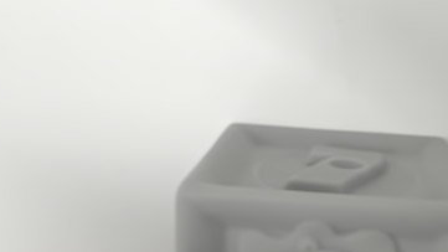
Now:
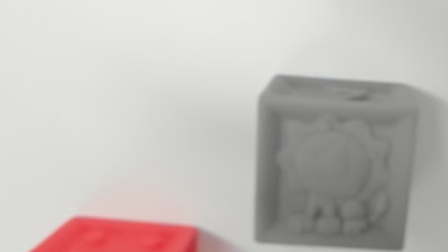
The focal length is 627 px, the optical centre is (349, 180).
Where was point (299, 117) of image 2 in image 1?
[259, 225]
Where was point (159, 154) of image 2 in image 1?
[44, 250]
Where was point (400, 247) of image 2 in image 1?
out of view
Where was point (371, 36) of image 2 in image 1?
[390, 60]
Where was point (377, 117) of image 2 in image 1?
[409, 224]
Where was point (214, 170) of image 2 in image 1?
out of view
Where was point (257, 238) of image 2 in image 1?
out of view
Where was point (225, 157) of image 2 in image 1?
out of view
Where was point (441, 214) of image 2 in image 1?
out of view
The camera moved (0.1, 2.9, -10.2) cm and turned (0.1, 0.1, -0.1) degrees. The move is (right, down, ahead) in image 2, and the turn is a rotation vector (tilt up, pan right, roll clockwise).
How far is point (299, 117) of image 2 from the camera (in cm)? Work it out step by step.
Same point in image 1: (259, 225)
Lens distortion: small
Corrected for the turn = (259, 225) rotated by (-0.1, -0.1, 0.1) degrees = (258, 226)
Shift in y = 226 - 117 = 109 px
Pixels from centre = 226 - 180 = 46 px
Depth = (focal length × move down - pixels from centre × move ahead) / shift = (627 × 2.9 - 46 × (-10.2)) / 109 = (1818.3 - (-469.2)) / 109 = 2287.5 / 109 = 21.0 cm
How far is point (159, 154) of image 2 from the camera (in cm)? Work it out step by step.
Same point in image 1: (44, 250)
Lens distortion: small
Corrected for the turn = (44, 250) rotated by (-0.1, -0.1, 0.1) degrees = (42, 251)
Shift in x = 42 - 159 = -117 px
Pixels from centre = 42 - 349 = -307 px
Depth = (focal length × move right - pixels from centre × move ahead) / shift = (627 × 0.1 - (-307) × (-10.2)) / (-117) = (62.7 - 3131.4) / (-117) = -3068.7 / (-117) = 26.2 cm
